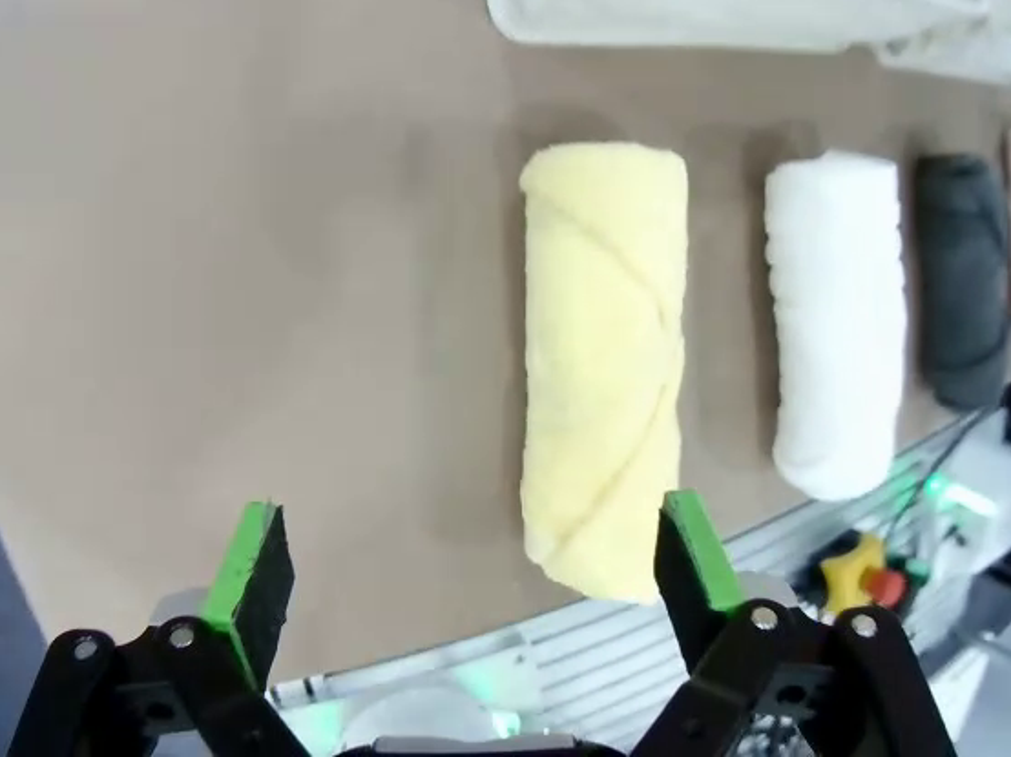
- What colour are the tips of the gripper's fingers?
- The fingertips are bright green on top of black.
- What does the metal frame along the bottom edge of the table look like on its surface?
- It has long parallel grooves running along its length.
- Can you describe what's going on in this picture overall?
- A two-fingered gripper is held open above a brownish tabletop where a yellow, a white and a dark grey rolled-up cloth lie side by side. More pale fabric or a similar whitish item sits at the top edge, and a metal frame with greenish lights runs along the lower side.
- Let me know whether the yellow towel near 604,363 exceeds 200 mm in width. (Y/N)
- N
